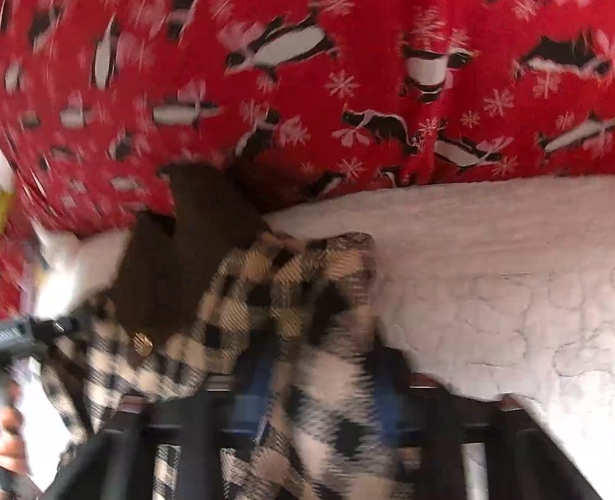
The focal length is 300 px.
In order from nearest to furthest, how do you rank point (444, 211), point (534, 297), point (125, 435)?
point (125, 435) < point (534, 297) < point (444, 211)

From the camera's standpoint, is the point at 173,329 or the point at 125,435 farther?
the point at 173,329

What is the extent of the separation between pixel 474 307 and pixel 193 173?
203mm

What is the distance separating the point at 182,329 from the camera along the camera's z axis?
0.619 ft

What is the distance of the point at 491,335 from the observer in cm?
11.4

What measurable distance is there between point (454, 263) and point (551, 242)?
54mm

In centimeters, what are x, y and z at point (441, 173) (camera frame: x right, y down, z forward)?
(8.2, -4.6, 16.7)

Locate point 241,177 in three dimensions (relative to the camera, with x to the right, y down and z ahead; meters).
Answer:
(-0.048, -0.053, 0.213)

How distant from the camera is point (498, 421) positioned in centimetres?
6.3

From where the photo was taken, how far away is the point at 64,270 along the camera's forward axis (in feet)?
1.534

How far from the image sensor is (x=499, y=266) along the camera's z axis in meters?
0.125

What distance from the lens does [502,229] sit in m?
0.132

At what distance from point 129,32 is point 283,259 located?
159 mm

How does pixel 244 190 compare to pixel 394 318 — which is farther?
pixel 244 190

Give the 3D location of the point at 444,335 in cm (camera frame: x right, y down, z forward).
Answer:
(6.3, 4.0, 12.6)

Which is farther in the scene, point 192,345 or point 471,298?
point 192,345

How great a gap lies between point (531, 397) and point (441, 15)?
16.6cm

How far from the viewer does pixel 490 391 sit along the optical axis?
104 mm

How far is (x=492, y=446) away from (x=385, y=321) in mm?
87

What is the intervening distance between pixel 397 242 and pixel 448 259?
0.031 meters

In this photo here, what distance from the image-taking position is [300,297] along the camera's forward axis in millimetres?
156

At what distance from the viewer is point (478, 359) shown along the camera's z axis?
4.45 inches

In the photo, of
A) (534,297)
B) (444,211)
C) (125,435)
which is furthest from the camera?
(444,211)
